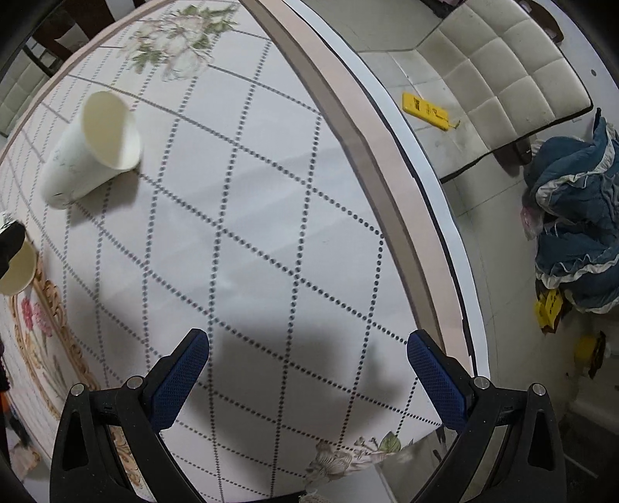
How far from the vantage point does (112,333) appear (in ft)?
0.486

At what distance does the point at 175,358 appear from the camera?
0.263 ft

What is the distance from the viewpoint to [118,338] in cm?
14.9

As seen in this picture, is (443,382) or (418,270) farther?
(418,270)

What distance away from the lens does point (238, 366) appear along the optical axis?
161 millimetres

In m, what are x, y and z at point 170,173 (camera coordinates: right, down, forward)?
(-0.103, -0.068, 0.149)

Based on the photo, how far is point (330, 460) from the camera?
0.172 metres

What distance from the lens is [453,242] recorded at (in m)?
0.173

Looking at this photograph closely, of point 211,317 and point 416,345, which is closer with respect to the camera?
point 416,345

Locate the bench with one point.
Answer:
(509, 71)

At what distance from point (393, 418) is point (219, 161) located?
26.1 centimetres

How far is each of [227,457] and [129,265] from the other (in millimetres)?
195

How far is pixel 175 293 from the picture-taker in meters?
0.154

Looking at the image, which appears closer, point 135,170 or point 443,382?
point 443,382

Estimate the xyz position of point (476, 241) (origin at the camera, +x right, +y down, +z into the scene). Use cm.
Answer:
(84.3, -10.7, 97.4)

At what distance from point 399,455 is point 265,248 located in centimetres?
25.4

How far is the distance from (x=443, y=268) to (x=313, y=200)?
118mm

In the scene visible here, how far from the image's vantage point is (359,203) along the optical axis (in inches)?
6.48
